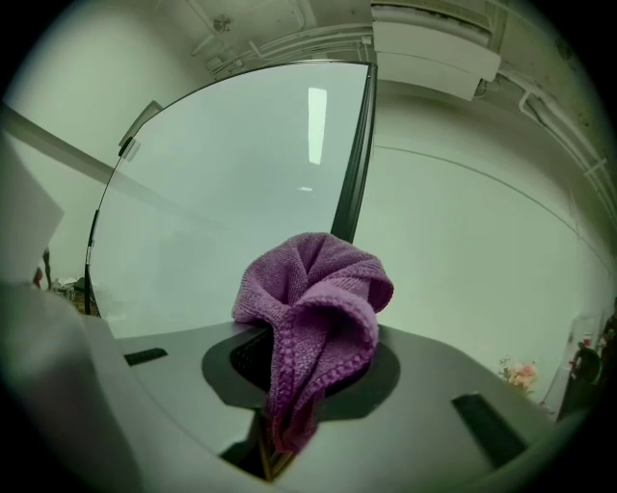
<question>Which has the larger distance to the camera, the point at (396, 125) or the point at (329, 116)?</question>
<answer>Between the point at (396, 125) and the point at (329, 116), the one lying at greater depth is the point at (396, 125).</answer>
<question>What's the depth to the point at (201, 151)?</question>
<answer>The point at (201, 151) lies at roughly 19.8 cm from the camera.</answer>
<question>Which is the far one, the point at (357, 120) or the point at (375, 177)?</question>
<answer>Between the point at (357, 120) and the point at (375, 177), the greater distance from the camera belongs to the point at (375, 177).</answer>
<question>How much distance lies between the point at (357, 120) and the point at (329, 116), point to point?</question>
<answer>distance from the point at (357, 120) to the point at (329, 116) is roughly 3.9 cm</answer>
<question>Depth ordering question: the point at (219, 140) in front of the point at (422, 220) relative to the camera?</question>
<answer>Yes.</answer>
